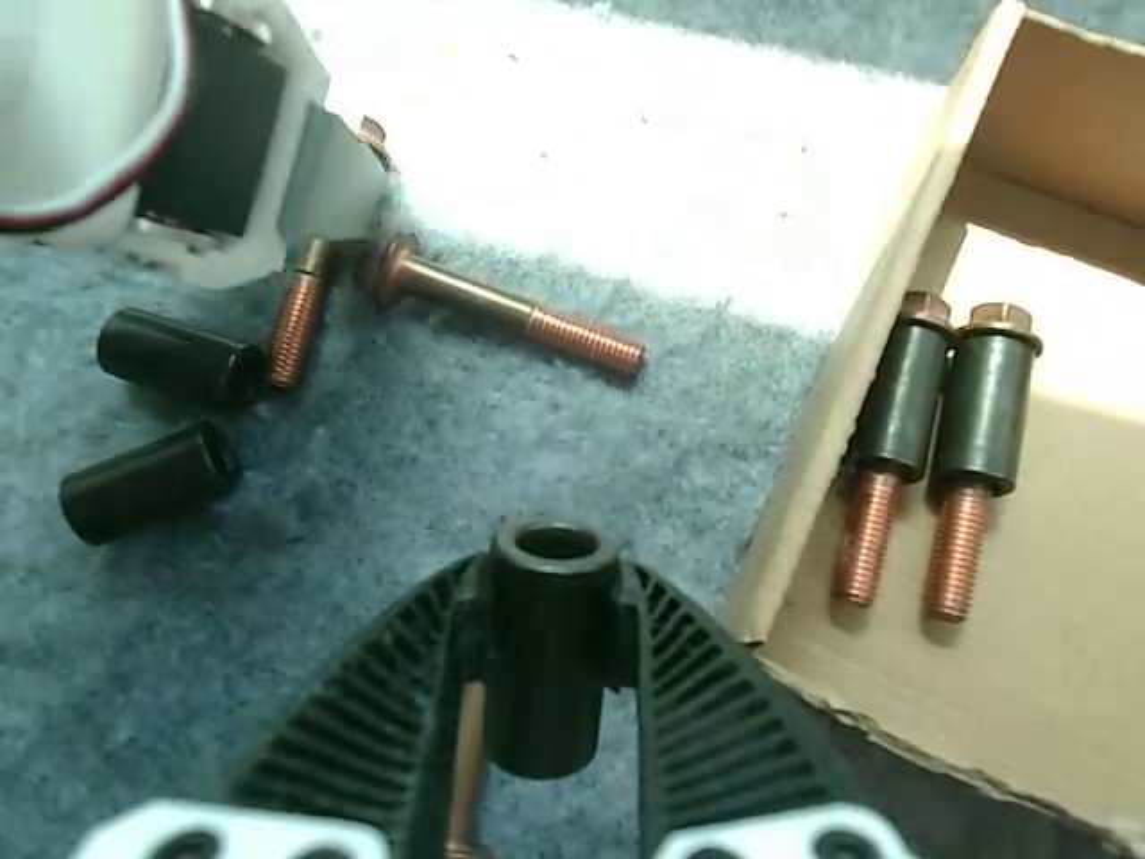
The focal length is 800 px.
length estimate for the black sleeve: 1.4in
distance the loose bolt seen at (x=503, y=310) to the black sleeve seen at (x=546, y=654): 4.3in
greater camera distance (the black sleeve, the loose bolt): the loose bolt
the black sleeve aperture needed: 0.8in
